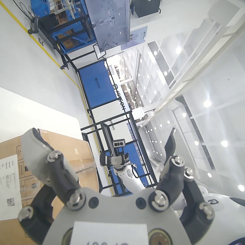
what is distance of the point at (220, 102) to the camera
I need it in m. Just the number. 3.958
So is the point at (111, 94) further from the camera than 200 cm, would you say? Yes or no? yes
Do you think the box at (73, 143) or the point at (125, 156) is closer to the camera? box at (73, 143)
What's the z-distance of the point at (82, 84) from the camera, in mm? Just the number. 3581
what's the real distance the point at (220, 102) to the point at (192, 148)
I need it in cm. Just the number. 217.3
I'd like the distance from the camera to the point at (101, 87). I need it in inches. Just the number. 140.1
